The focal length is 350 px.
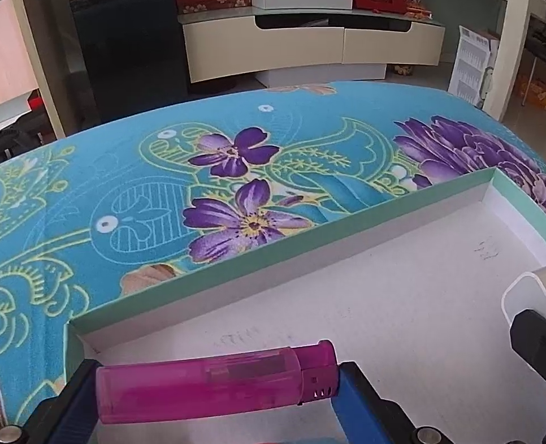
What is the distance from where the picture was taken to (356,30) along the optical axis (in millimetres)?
1276

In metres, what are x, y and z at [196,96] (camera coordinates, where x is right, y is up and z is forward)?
(-0.275, 0.490, 1.258)

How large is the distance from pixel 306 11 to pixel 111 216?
128.9 cm

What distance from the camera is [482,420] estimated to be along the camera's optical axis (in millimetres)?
124

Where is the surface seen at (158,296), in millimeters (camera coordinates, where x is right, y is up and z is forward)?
(-50, -33, 144)

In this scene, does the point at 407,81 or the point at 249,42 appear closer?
the point at 249,42

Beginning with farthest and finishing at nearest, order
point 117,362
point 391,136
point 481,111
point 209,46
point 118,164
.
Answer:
point 209,46, point 481,111, point 391,136, point 118,164, point 117,362

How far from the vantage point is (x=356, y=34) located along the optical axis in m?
1.290

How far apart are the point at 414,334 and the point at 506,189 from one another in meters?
0.144

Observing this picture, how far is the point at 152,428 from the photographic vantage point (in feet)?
0.399

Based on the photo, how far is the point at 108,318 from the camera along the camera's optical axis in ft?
0.446

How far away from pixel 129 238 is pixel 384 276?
15.1cm

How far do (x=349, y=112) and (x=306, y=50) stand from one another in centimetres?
111.3

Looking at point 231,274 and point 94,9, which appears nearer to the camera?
point 231,274

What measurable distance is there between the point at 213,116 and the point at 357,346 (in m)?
0.226

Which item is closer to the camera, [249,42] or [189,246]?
[189,246]

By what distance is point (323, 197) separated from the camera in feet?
0.757

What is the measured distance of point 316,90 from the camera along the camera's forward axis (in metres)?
0.338

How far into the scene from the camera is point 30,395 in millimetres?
125

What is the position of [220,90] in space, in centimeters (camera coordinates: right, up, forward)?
(-19.7, 53.8, 133.4)

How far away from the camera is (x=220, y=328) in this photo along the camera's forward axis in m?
0.159

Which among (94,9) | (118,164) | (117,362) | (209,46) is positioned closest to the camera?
(117,362)
